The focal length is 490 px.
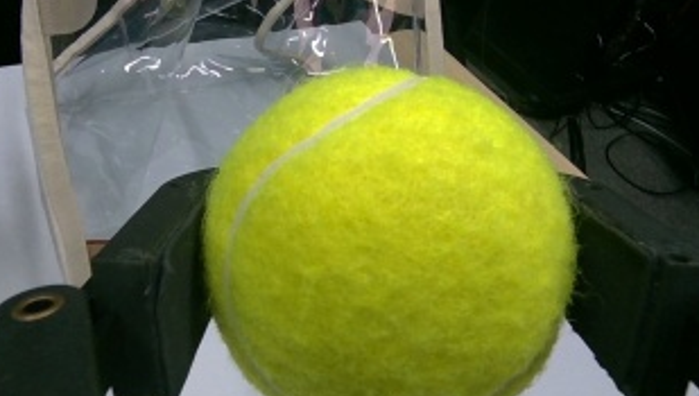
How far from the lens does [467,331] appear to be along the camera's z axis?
0.069 meters

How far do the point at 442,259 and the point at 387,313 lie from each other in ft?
0.034

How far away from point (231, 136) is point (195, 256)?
32.6cm

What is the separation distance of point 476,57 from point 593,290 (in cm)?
175.8

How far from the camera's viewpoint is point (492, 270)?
6.9cm

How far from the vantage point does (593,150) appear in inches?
62.36

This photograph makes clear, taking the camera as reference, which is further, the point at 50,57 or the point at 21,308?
the point at 50,57

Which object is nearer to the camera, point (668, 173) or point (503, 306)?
point (503, 306)

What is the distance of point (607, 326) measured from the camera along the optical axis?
80 mm

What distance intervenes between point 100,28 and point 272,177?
1.136ft

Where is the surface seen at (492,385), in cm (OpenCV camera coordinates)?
(2.1, 2.7, 7.3)

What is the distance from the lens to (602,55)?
1625mm

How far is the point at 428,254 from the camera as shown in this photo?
0.067m

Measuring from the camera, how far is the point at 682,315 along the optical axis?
0.070m

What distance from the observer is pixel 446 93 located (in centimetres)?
7.7

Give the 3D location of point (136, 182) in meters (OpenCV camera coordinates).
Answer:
(-0.150, -0.011, 0.343)

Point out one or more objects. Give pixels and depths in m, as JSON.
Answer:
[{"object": "ball", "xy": [392, 252], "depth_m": 0.066}]

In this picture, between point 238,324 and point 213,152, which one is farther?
point 213,152
